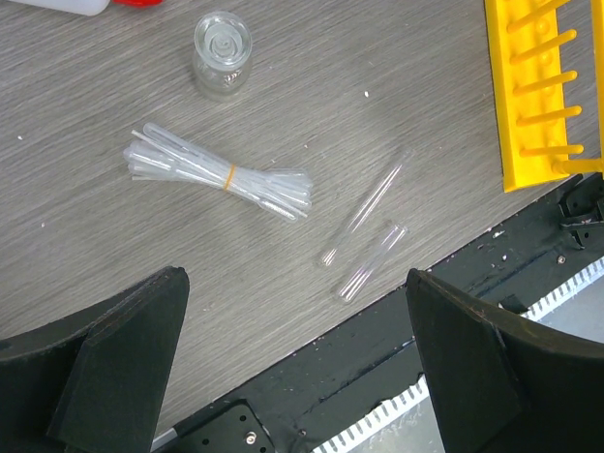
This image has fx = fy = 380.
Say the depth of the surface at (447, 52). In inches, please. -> 15 inches
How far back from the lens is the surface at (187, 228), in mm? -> 345 millimeters
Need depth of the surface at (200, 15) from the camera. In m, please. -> 0.33 meters
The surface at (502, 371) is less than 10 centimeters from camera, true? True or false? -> true
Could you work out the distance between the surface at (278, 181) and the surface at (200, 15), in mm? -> 161 millimeters
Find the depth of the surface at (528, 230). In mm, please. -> 428 millimeters
